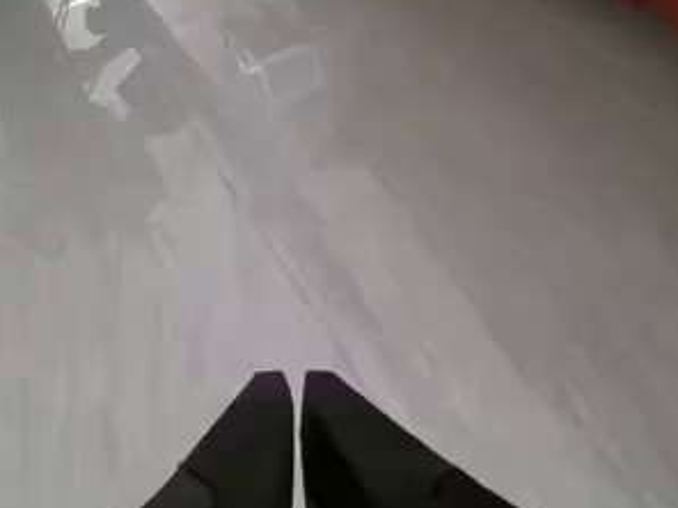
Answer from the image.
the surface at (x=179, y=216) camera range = 11 in
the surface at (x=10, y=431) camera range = 9 in
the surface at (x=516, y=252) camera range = 10 in
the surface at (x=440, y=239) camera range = 10 in
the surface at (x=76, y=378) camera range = 9 in
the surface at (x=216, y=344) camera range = 9 in
